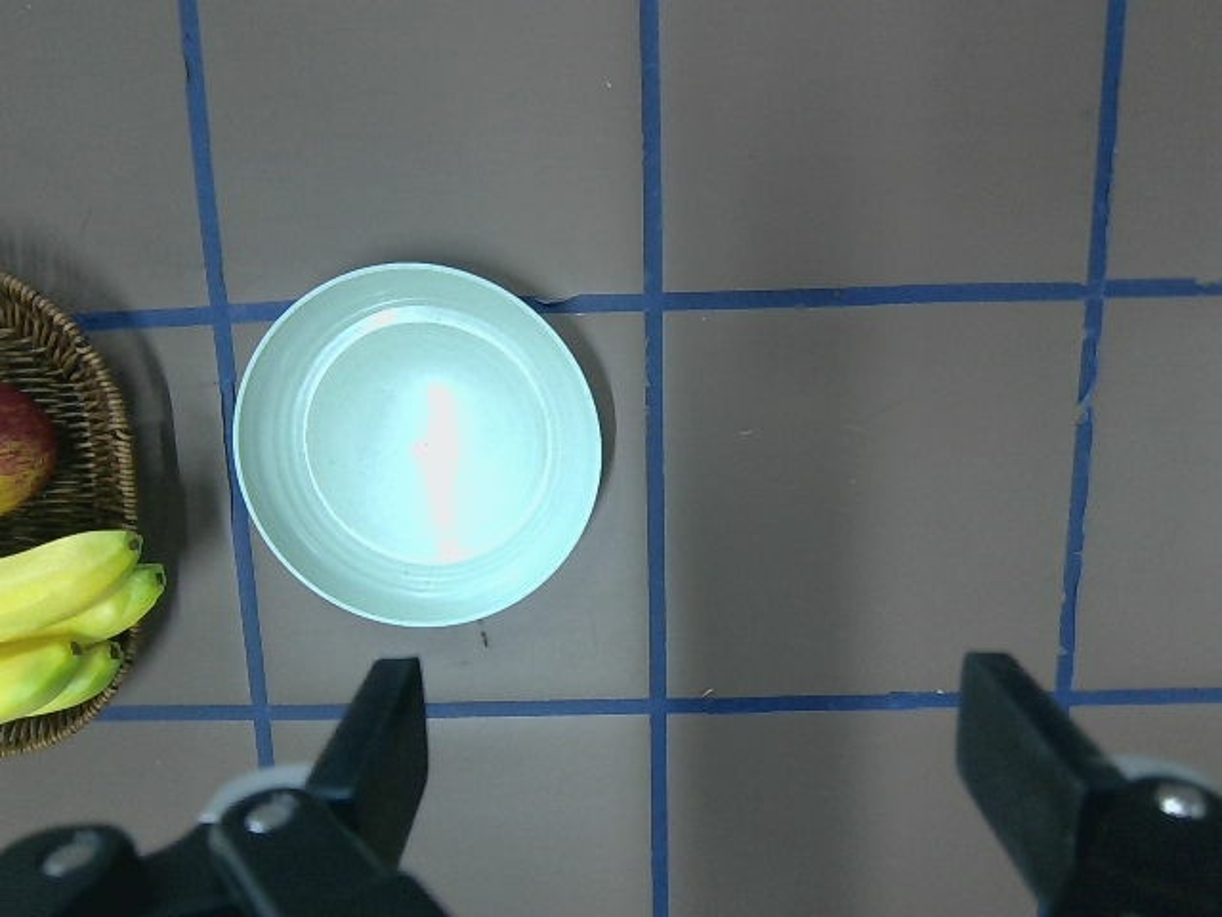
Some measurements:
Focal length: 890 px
teleop here, will the pale mint-green plate fit between the pads at 10 cm open? Write 1 for yes and 0 for no. -> 0
I want to know how far the pale mint-green plate is from the camera. Answer in a sentence. -> Looking through the camera, the pale mint-green plate is about 49.5 cm away.
